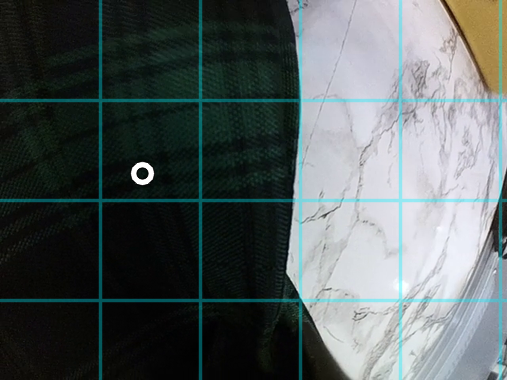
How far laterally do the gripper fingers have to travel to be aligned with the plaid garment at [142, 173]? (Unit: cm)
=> 4.3cm left
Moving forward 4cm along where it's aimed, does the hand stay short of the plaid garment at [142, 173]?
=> No
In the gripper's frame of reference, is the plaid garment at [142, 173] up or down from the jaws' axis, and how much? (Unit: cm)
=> 5.6cm up
